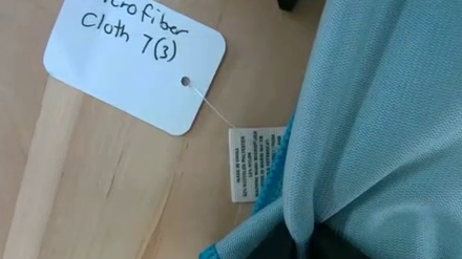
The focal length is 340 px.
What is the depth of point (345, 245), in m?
0.09
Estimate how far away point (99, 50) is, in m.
0.10
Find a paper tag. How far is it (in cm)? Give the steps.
Position in the image: (134, 56)
Edges: (58, 17), (208, 88)
Size in pixels = sqrt((208 - 58)**2 + (88 - 17)**2) = 166 px
Actual size ~ 4.6 cm
Distance = focal length * actual size / size in pixels = 340 * 4.6 / 166 = 9.4 cm
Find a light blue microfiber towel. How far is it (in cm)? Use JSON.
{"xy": [413, 124], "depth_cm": 9.3}
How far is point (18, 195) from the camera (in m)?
0.10
